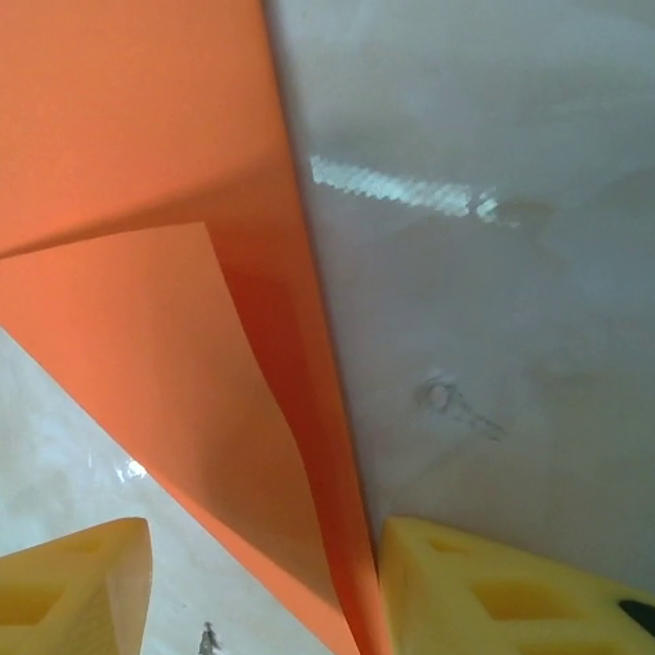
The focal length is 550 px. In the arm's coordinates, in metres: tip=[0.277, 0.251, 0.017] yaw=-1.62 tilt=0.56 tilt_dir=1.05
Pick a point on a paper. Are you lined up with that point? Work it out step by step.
Paper: at (111, 208)
Where the gripper would land: (289, 520)
Offset right in the picture ≈ -0.037 m
Offset up in the picture ≈ 0.056 m
Picture right, in the arm's axes = (cos(yaw), sin(yaw)) = (cos(-1.62), sin(-1.62)) = (-0.049, -0.999)
Picture up, in the arm's axes = (-sin(yaw), cos(yaw)) = (0.999, -0.049)
Move = offset right × picture right + offset up × picture up = -0.037 × (-0.049, -0.999) + 0.056 × (0.999, -0.049) = (0.058, 0.034) m
Target = tip + move = (0.277, 0.251) + (0.058, 0.034) = (0.335, 0.285) m
Length of the move = √(0.058² + 0.034²) = 0.067 m
Lined up (within 0.02 m)? 0.067 ≥ 0.02, so no
